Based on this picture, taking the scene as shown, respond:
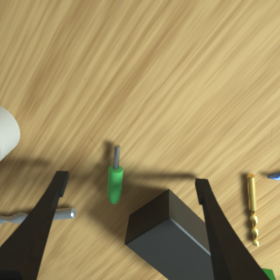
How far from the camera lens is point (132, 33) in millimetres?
143

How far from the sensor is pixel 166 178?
0.604ft

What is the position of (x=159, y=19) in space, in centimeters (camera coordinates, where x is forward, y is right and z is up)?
(13.9, 1.0, 6.3)

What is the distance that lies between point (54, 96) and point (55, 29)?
0.04 m

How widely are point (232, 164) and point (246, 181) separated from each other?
0.055ft

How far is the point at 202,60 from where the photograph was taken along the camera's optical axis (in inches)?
5.78

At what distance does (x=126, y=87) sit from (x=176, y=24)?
0.04 metres

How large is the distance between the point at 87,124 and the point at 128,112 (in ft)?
0.09

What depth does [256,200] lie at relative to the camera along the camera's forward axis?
0.19 metres

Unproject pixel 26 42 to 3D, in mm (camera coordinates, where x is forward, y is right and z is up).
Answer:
(151, -64, 55)

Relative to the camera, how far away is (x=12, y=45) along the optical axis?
0.15 meters

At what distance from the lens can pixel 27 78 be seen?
0.16m

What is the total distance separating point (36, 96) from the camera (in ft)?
0.54

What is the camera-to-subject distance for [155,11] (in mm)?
138

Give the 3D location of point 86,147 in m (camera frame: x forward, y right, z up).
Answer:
(0.179, -0.036, -0.005)

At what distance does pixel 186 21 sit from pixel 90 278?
0.23 m

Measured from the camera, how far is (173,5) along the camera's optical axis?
13.6 cm

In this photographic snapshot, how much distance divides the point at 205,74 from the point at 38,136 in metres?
0.11
